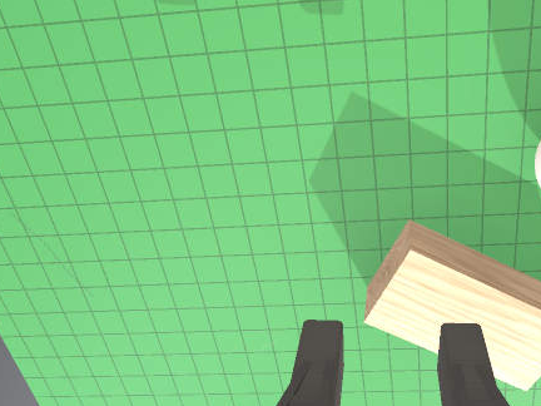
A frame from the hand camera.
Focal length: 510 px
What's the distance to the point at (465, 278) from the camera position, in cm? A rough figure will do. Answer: approximately 13 centimeters
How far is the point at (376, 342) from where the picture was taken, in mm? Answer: approximately 162 millimeters
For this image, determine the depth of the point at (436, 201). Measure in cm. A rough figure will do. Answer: approximately 14 centimeters
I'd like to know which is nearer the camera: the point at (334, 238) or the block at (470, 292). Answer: the block at (470, 292)
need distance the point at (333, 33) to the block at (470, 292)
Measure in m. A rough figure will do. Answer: approximately 0.07 meters
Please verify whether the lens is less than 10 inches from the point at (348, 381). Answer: yep
